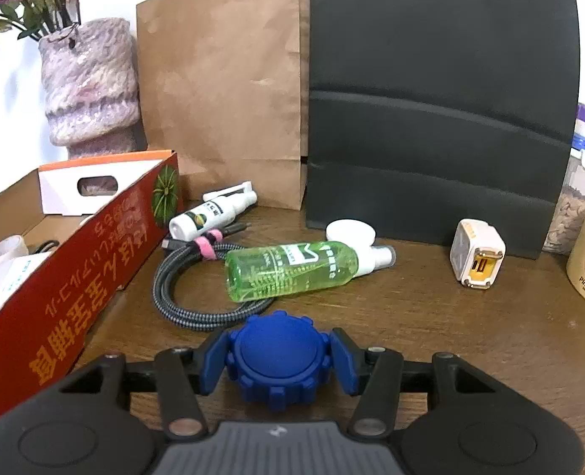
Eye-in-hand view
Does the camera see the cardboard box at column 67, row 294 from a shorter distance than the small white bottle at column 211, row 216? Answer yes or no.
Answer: Yes
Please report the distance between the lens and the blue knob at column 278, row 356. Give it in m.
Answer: 0.121 meters
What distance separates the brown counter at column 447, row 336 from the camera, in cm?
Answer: 18.7 centimeters
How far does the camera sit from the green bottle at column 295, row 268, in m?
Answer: 0.197 meters
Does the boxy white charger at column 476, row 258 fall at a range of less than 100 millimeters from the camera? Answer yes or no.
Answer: No
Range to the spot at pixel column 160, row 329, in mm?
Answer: 190 millimeters
